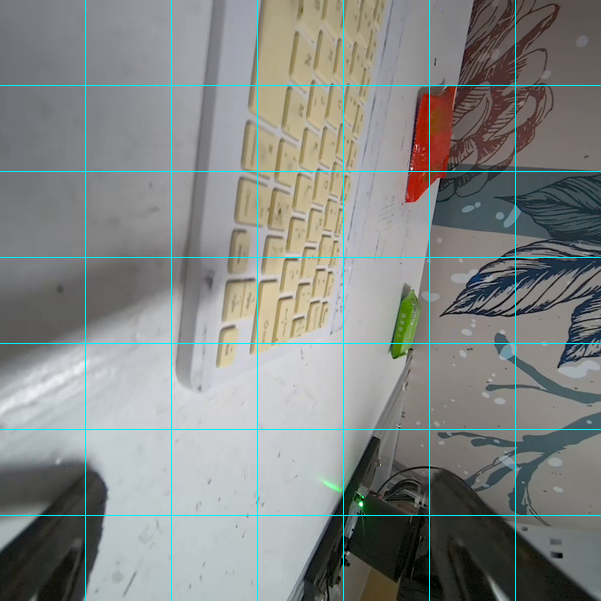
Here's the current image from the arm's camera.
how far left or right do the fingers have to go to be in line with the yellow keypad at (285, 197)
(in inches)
right 0.4 inches
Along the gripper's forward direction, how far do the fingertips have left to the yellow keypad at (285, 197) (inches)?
around 3.2 inches
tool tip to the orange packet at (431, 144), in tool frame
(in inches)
right 6.1 inches / up 2.5 inches / forward 10.7 inches
